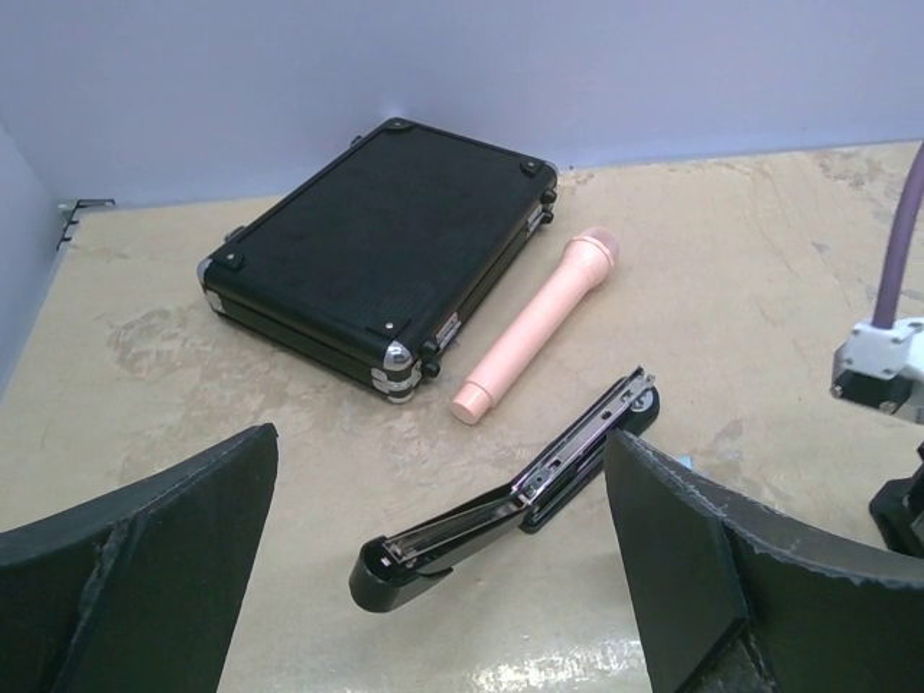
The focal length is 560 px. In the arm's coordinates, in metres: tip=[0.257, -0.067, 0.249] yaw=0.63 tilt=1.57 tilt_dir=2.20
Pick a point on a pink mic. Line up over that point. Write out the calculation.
Pink mic: at (588, 259)
Going straight down, the gripper lands at: (456, 665)
Gap right in the picture ≈ 0.114 m
Gap up in the picture ≈ 0.314 m
Picture right, in the arm's axes = (cos(yaw), sin(yaw)) = (cos(0.63), sin(0.63)) = (0.808, 0.589)
Picture up, in the arm's axes = (-sin(yaw), cos(yaw)) = (-0.589, 0.808)
Move = gap right × picture right + gap up × picture up = 0.114 × (0.808, 0.589) + 0.314 × (-0.589, 0.808) = (-0.093, 0.321) m
Target = tip + move = (0.257, -0.067) + (-0.093, 0.321) = (0.164, 0.254) m
Length of the move = √((-0.093)² + 0.321²) = 0.334 m
Lined up already (within 0.02 m)? 0.334 ≥ 0.02, so no
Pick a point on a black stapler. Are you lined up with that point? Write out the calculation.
Black stapler: at (399, 566)
Going straight down, the gripper lands at: (456, 665)
Gap right in the picture ≈ -0.025 m
Gap up in the picture ≈ 0.020 m
Picture right, in the arm's axes = (cos(yaw), sin(yaw)) = (cos(0.63), sin(0.63)) = (0.808, 0.589)
Picture up, in the arm's axes = (-sin(yaw), cos(yaw)) = (-0.589, 0.808)
Move = gap right × picture right + gap up × picture up = -0.025 × (0.808, 0.589) + 0.020 × (-0.589, 0.808) = (-0.032, 0.001) m
Target = tip + move = (0.257, -0.067) + (-0.032, 0.001) = (0.225, -0.066) m
Length of the move = √((-0.032)² + 0.001²) = 0.032 m
Lined up (within 0.02 m)? 0.032 ≥ 0.02, so no
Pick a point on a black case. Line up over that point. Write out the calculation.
Black case: at (367, 267)
Going straight down, the gripper lands at: (456, 665)
Gap right in the picture ≈ -0.075 m
Gap up in the picture ≈ 0.275 m
Picture right, in the arm's axes = (cos(yaw), sin(yaw)) = (cos(0.63), sin(0.63)) = (0.808, 0.589)
Picture up, in the arm's axes = (-sin(yaw), cos(yaw)) = (-0.589, 0.808)
Move = gap right × picture right + gap up × picture up = -0.075 × (0.808, 0.589) + 0.275 × (-0.589, 0.808) = (-0.223, 0.178) m
Target = tip + move = (0.257, -0.067) + (-0.223, 0.178) = (0.034, 0.111) m
Length of the move = √((-0.223)² + 0.178²) = 0.285 m
Lined up already (within 0.02 m)? 0.285 ≥ 0.02, so no
